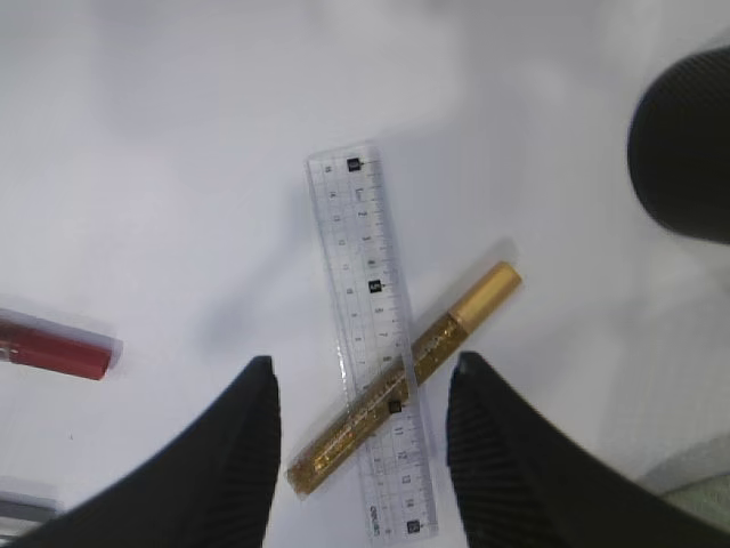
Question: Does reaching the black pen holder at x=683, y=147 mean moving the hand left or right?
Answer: right

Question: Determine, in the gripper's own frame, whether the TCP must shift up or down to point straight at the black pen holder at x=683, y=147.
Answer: up

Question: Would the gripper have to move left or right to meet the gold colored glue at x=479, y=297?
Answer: right

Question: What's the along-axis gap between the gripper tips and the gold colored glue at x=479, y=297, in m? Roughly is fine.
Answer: 0.10 meters

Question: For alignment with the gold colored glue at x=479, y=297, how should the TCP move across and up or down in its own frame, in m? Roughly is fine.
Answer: right: 0.05 meters, down: 0.04 meters

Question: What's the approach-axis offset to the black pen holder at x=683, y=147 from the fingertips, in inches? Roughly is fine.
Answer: 4 inches

